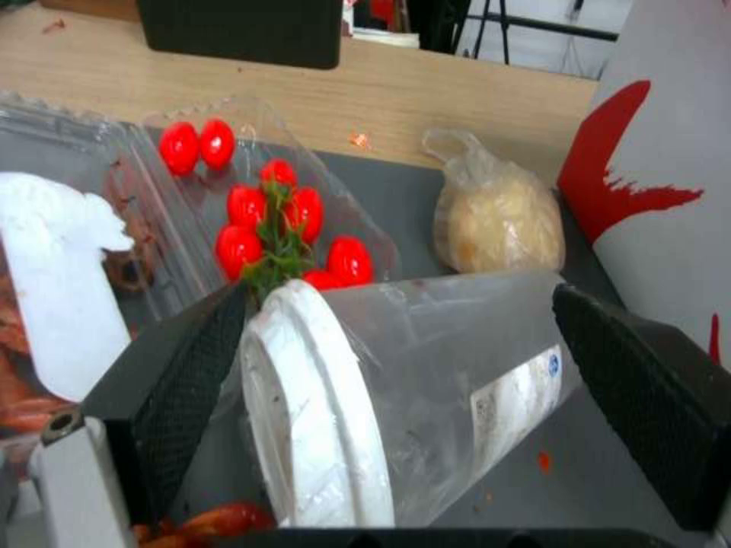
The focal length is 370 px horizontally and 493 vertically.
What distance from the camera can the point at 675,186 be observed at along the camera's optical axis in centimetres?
19.9

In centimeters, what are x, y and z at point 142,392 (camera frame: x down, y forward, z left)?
(1.7, 7.3, 4.5)

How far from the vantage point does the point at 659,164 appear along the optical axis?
211 millimetres

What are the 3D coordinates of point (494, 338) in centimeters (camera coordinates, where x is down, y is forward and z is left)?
(1.9, 15.1, -5.3)

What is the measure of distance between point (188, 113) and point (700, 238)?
15.66 inches

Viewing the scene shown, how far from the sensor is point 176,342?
0.086 m

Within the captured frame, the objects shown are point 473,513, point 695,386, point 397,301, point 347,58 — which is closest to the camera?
point 695,386

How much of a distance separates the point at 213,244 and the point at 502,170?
0.196 metres

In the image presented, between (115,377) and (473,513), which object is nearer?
(115,377)

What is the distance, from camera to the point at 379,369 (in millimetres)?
119

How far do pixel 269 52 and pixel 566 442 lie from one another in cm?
42.3

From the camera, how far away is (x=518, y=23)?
2328mm

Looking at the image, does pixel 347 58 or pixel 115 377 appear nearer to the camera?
pixel 115 377

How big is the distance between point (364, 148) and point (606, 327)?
0.947 ft

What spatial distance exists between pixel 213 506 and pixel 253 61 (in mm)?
393

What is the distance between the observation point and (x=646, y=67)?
0.730ft

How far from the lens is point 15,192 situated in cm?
17.9

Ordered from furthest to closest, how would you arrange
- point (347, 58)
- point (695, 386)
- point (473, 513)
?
1. point (347, 58)
2. point (473, 513)
3. point (695, 386)

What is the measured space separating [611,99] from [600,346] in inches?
8.66

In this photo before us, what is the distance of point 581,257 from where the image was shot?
0.288m

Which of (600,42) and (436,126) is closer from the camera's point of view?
(436,126)

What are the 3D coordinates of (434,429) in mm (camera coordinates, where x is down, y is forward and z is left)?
(39, 124, -23)

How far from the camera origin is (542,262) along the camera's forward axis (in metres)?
0.245
